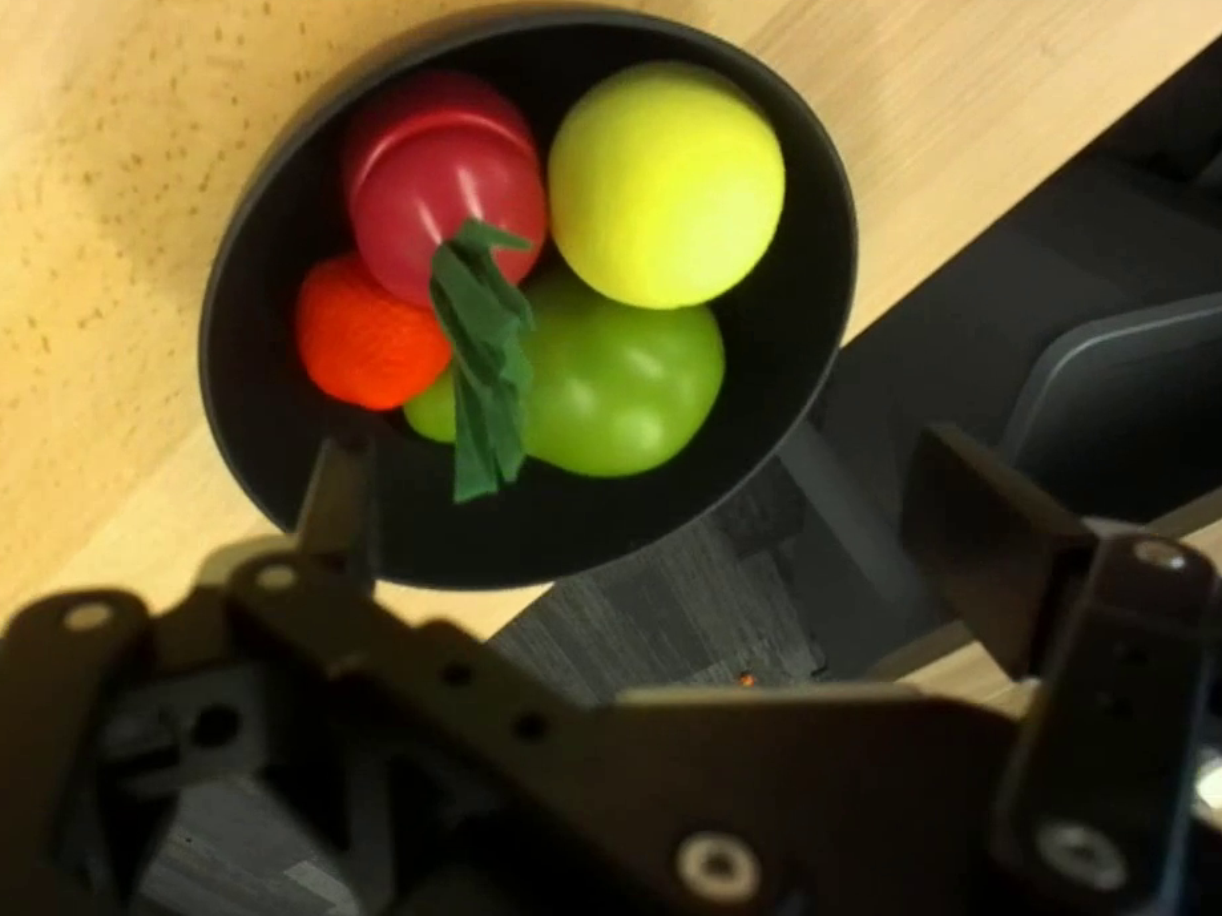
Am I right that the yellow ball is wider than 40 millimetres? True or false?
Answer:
true
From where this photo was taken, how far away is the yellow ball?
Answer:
217 millimetres
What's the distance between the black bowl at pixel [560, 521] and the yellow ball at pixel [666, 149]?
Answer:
142 millimetres
